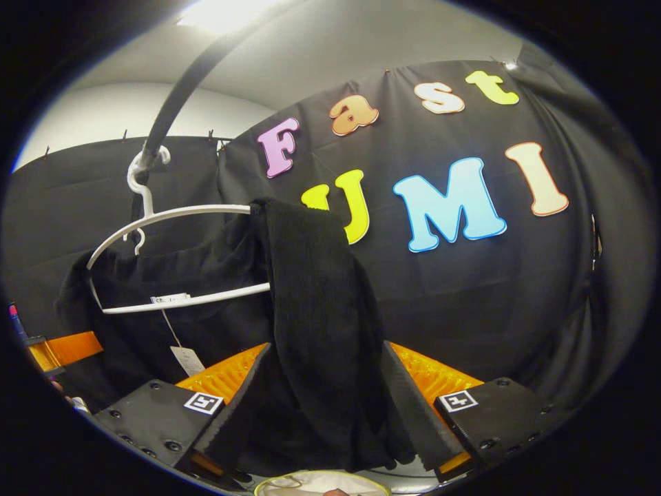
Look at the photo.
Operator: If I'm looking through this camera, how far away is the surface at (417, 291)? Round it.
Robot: Roughly 68 cm
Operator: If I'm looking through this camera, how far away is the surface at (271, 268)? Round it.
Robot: Roughly 16 cm
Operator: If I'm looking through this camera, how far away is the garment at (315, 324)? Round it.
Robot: Roughly 16 cm
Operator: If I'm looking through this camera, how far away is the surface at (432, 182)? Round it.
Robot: Roughly 66 cm
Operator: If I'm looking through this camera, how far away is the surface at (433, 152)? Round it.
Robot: Roughly 65 cm
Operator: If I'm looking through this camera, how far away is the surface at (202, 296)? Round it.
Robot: Roughly 18 cm
